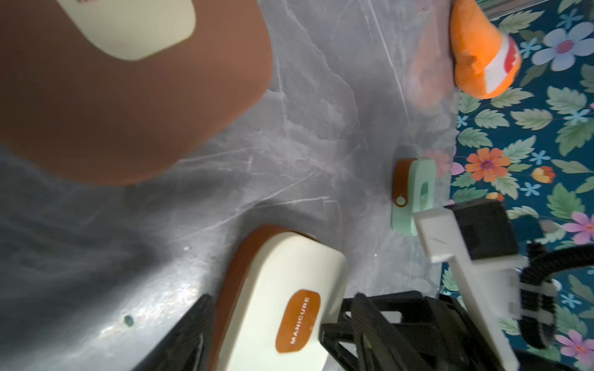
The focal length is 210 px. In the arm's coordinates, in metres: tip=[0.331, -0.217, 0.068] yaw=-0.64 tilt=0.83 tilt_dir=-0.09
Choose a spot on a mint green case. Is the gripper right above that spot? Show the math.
Mint green case: pixel (414, 192)
Spot straight below the gripper: (252, 280)
Gap right in the image ≈ 0.267 m
Gap up in the image ≈ 0.028 m
Image right, in the arm's axes = (cos(yaw), sin(yaw)) = (cos(-0.64), sin(-0.64)) = (0.802, -0.597)
Image up, in the arm's axes = (-sin(yaw), cos(yaw)) = (0.597, 0.802)
Move = gap right × image right + gap up × image up = 0.267 × (0.802, -0.597) + 0.028 × (0.597, 0.802) = (0.231, -0.137) m
Target = tip + move = (0.331, -0.217) + (0.231, -0.137) = (0.562, -0.354) m
Length of the move = √(0.231² + (-0.137)²) = 0.269 m
Lined up (within 0.02 m)? 0.269 ≥ 0.02, so no
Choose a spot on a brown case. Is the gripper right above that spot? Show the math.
Brown case: pixel (112, 112)
Spot straight below the gripper: (252, 280)
Gap right in the image ≈ -0.056 m
Gap up in the image ≈ 0.075 m
Image right, in the arm's axes = (cos(yaw), sin(yaw)) = (cos(-0.64), sin(-0.64)) = (0.802, -0.597)
Image up, in the arm's axes = (-sin(yaw), cos(yaw)) = (0.597, 0.802)
Move = gap right × image right + gap up × image up = -0.056 × (0.802, -0.597) + 0.075 × (0.597, 0.802) = (0.000, 0.094) m
Target = tip + move = (0.331, -0.217) + (0.000, 0.094) = (0.331, -0.123) m
Length of the move = √(0.000² + 0.094²) = 0.094 m
Lined up (within 0.02 m)? 0.094 ≥ 0.02, so no
